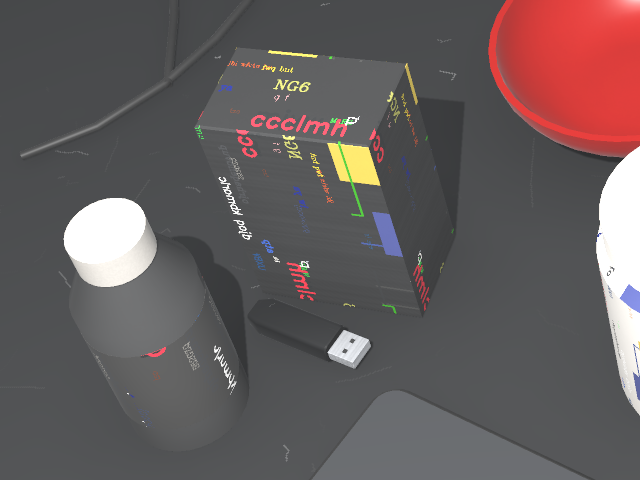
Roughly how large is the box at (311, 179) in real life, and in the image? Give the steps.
Physical span ~ 9.2 cm
Edges: (212, 170), (442, 193)
Span in pixels = sqrt((442 - 212)**2 + (193 - 170)**2) = 231 px
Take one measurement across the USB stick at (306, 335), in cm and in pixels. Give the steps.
Physical span ~ 1.4 cm
Edges: (301, 350), (315, 315)
Span in pixels = sqrt((315 - 301)**2 + (350 - 315)**2) = 38 px
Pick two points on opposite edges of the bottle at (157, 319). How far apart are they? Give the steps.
Physical span ~ 4.7 cm
Edges: (92, 352), (209, 294)
Span in pixels = sqrt((209 - 92)**2 + (352 - 294)**2) = 131 px
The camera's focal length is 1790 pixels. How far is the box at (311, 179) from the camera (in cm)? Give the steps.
Depth = focal length * physical span / span in pixels = 1790 * 9.2 / 231 = 71.3 cm
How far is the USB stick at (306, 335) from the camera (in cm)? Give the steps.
Depth = focal length * physical span / span in pixels = 1790 * 1.4 / 38 = 65.9 cm
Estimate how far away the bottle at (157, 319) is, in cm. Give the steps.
Depth = focal length * physical span / span in pixels = 1790 * 4.7 / 131 = 64.2 cm
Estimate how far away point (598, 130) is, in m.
0.737
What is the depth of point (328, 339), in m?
0.691
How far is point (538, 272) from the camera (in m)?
0.701
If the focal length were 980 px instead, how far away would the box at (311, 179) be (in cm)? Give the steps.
Depth = focal length * physical span / span in pixels = 980 * 9.2 / 231 = 39.0 cm
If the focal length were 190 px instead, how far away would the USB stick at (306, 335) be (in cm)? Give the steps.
Depth = focal length * physical span / span in pixels = 190 * 1.4 / 38 = 7.0 cm
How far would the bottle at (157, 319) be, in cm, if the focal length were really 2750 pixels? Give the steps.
Depth = focal length * physical span / span in pixels = 2750 * 4.7 / 131 = 98.7 cm
